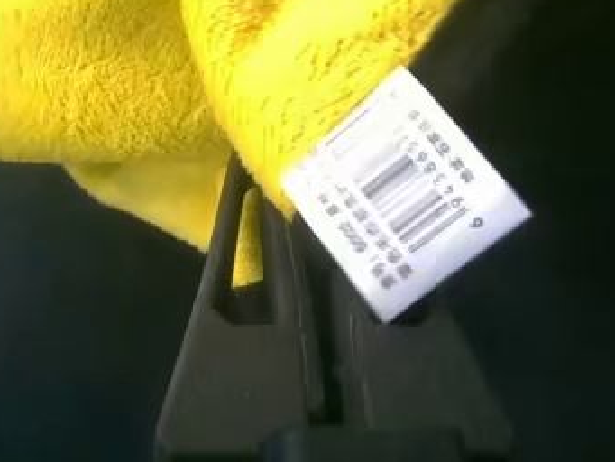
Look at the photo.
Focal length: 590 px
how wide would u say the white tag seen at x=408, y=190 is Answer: 0.9 in
